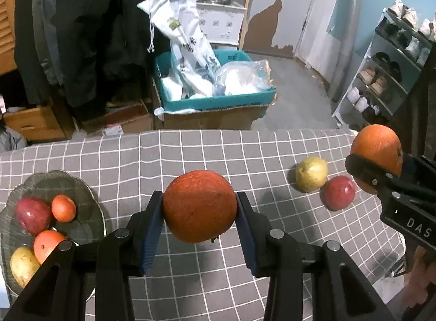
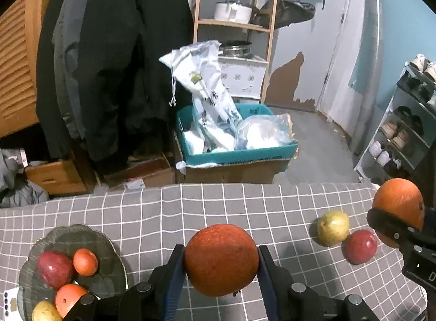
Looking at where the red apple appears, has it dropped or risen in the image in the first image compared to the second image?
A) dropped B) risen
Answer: B
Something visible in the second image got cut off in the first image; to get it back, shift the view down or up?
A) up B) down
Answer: A
